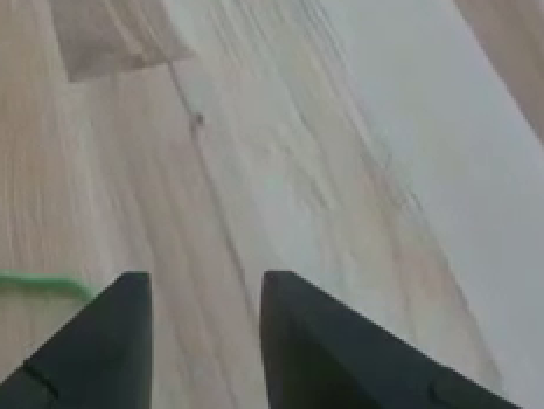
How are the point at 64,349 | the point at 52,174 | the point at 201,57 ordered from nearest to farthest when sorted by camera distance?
1. the point at 64,349
2. the point at 52,174
3. the point at 201,57

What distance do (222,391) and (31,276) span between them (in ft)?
0.19

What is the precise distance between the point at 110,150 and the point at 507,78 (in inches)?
4.99

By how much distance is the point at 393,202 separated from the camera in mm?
225

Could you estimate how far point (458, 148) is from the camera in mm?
237

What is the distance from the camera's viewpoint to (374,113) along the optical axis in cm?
23.9

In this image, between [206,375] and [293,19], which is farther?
[293,19]

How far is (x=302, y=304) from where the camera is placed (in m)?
0.10

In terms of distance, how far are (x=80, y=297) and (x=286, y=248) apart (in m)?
0.06

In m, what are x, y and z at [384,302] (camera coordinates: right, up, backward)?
(0.028, -0.026, -0.210)

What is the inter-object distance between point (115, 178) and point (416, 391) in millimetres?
156

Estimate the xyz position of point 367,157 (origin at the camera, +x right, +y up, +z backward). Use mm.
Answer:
(27, 14, -231)

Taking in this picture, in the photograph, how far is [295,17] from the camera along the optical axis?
0.26 meters

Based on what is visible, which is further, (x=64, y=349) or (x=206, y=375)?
(x=206, y=375)

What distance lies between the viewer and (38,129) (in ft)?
0.72

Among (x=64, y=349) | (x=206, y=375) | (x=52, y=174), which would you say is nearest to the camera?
(x=64, y=349)

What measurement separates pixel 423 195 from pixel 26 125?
11.8 centimetres

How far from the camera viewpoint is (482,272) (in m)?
0.22

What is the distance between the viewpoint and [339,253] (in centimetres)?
21.5

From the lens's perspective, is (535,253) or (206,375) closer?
(206,375)

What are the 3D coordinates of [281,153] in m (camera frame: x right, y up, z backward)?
(0.002, 0.015, -0.228)

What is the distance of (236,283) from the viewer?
206 millimetres
